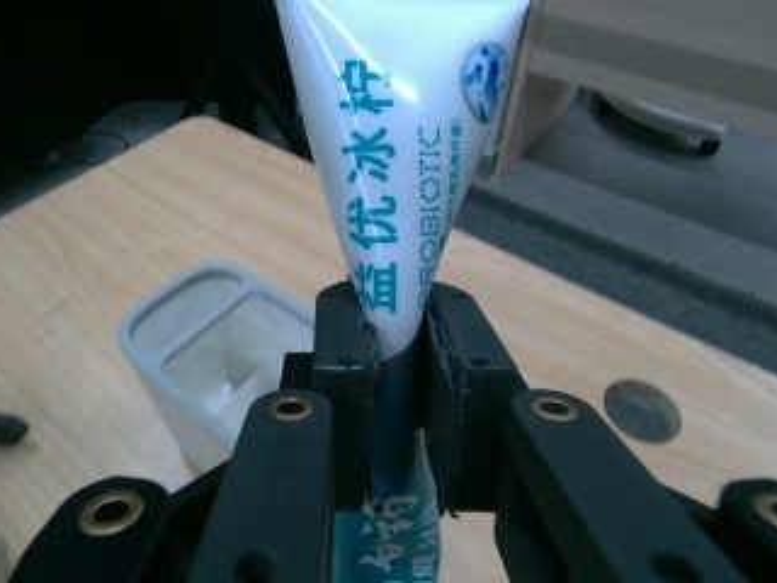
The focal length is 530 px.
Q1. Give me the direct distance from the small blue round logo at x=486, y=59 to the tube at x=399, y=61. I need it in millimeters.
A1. 12 mm

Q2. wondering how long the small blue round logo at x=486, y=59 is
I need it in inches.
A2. 0.4 in

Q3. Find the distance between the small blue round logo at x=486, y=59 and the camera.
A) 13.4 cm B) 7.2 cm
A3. B

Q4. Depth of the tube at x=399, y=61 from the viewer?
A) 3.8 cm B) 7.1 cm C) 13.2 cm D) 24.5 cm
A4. B

